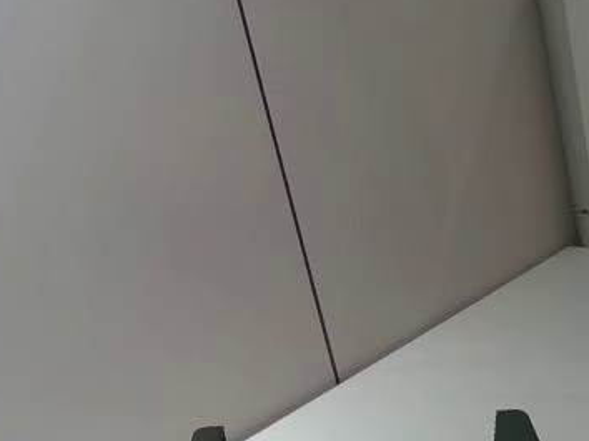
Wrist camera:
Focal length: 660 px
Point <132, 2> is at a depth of 52.7 cm.
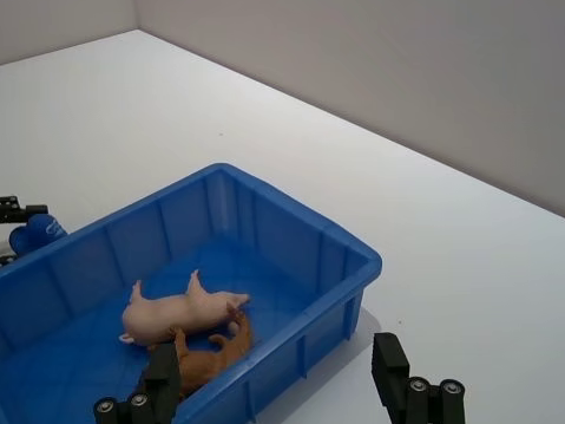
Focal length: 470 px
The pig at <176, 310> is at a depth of 33.0 cm.
